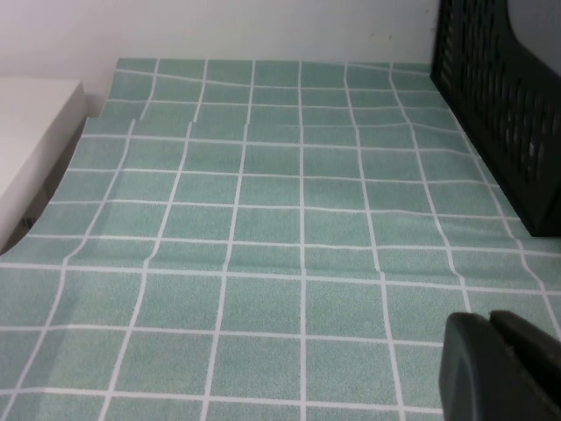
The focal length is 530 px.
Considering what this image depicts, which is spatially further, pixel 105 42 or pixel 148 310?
pixel 105 42

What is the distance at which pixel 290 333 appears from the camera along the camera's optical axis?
0.314 metres

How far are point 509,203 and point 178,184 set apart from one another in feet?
0.836

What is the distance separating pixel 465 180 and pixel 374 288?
0.145 m

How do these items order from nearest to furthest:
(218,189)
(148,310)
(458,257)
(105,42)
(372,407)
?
(372,407), (148,310), (458,257), (218,189), (105,42)

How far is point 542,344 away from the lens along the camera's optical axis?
0.317 ft

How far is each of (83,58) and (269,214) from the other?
12.27 inches

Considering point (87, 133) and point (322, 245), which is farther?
point (87, 133)

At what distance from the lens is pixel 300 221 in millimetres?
389

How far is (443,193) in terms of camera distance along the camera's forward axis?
16.36 inches

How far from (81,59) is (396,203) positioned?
1.226ft

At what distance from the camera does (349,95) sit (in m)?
0.544

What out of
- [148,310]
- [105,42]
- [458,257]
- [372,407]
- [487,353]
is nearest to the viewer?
[487,353]

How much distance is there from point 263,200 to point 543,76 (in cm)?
21.0

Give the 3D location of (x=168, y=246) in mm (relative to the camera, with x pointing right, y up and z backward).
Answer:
(-78, -21, -367)

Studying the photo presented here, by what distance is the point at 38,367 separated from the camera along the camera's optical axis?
0.957 feet

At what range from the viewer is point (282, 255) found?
0.362 meters

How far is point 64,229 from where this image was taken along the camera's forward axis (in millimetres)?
377

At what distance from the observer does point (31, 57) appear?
0.564 m

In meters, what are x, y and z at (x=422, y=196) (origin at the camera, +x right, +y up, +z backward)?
(0.108, 0.016, -0.413)

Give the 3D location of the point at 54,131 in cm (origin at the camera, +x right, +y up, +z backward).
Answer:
(-20.7, 7.8, -49.1)

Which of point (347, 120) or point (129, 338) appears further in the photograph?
point (347, 120)

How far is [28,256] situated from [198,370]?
0.488 feet
